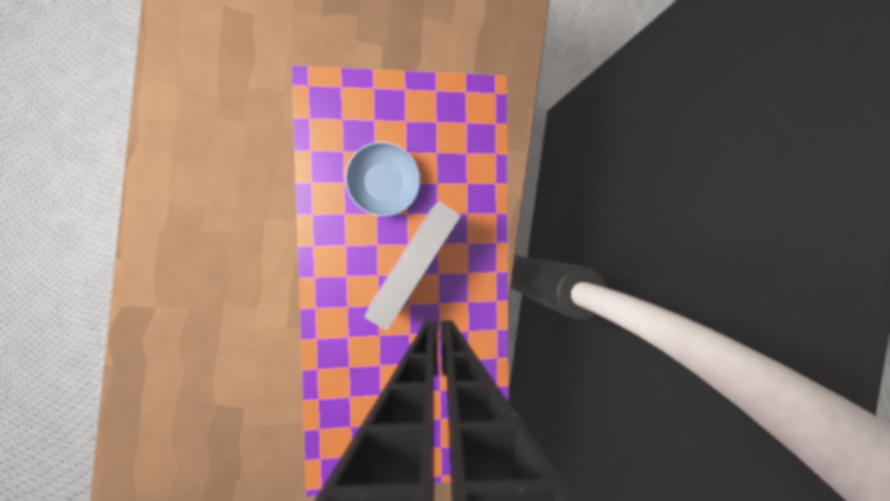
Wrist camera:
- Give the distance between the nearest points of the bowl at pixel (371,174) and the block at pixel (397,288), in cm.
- 3.1 cm
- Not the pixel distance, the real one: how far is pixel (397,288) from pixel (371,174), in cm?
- 19.8 cm
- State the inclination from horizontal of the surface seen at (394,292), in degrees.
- 0°
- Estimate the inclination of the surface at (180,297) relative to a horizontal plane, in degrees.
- 0°
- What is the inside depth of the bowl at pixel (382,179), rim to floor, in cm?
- 2.9 cm
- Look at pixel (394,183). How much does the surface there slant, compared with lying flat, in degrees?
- 0°
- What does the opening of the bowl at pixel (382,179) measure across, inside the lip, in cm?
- 10.5 cm
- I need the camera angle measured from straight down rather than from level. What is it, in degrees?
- 8°
